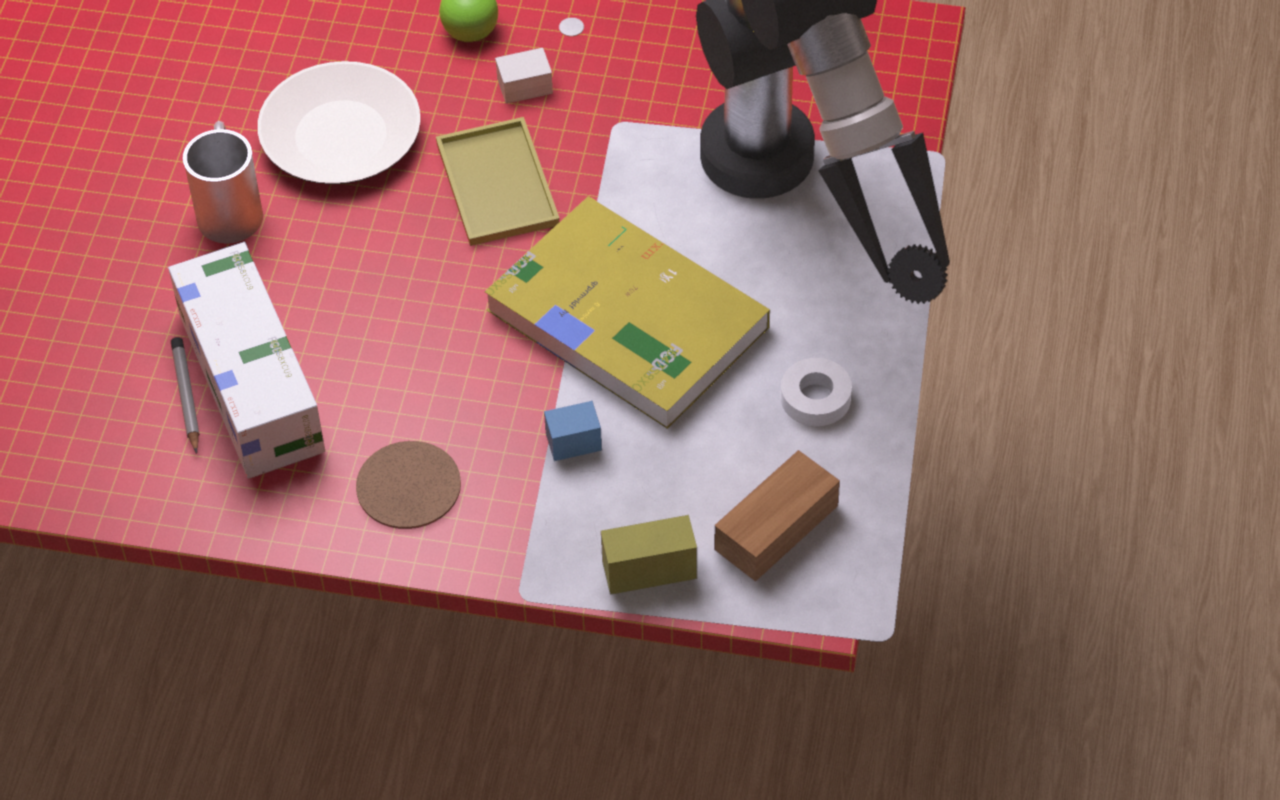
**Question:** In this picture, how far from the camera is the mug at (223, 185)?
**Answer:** 278 cm

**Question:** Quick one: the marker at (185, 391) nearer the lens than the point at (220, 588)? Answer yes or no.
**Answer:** yes

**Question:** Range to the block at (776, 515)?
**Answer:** 259 cm

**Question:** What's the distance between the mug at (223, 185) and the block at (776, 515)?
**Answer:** 63 cm

